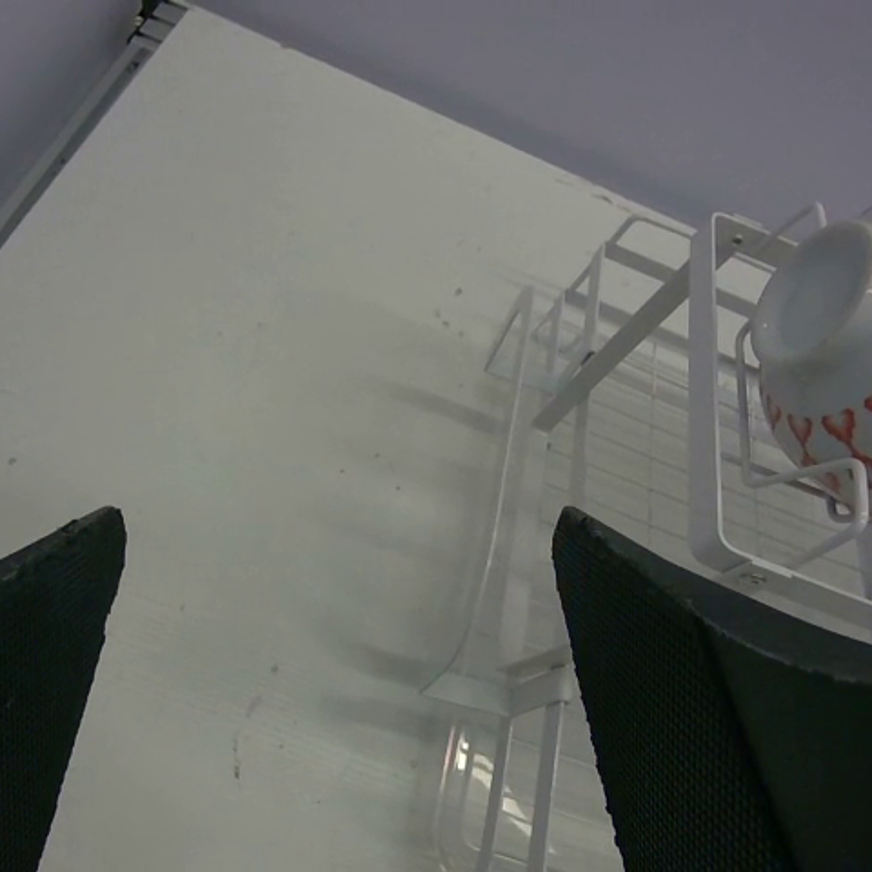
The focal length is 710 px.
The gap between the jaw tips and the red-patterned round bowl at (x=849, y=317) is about 7 inches.
